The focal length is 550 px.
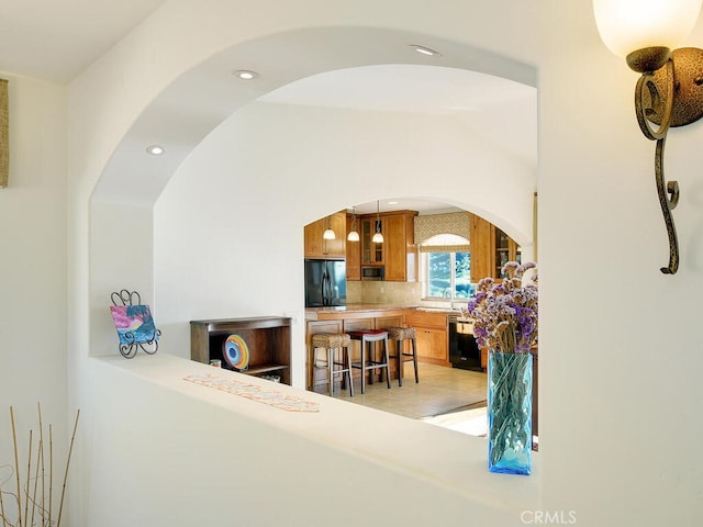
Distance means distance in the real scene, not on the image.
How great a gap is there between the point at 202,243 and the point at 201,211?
0.83ft

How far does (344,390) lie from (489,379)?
5397 mm

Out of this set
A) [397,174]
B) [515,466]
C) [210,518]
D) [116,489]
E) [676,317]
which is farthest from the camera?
[397,174]

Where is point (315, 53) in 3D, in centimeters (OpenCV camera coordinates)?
(-12, -71, 187)

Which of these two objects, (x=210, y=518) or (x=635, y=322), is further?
(x=210, y=518)

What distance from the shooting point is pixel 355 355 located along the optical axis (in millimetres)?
7023

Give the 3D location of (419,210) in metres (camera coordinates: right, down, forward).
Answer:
(1.16, -0.91, 9.49)

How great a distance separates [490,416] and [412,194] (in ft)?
14.1

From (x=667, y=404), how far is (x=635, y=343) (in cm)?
12

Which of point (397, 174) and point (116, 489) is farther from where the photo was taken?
point (397, 174)

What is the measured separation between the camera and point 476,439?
5.45 feet

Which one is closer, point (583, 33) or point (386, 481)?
point (583, 33)

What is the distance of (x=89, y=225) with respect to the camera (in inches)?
122

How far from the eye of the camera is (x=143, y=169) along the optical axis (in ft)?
9.77

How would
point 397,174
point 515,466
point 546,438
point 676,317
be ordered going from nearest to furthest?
point 676,317 < point 546,438 < point 515,466 < point 397,174

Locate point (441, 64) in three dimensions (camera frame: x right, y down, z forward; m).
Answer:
(0.25, -0.56, 1.56)

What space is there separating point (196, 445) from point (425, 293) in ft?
25.2

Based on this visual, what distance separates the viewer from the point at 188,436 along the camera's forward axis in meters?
2.27

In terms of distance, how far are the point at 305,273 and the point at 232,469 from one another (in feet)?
17.6

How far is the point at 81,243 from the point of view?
3.18 m

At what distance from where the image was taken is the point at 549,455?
1.14 meters

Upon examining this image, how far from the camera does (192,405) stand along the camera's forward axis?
88.1 inches

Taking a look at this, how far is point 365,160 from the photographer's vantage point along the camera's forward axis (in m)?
5.31
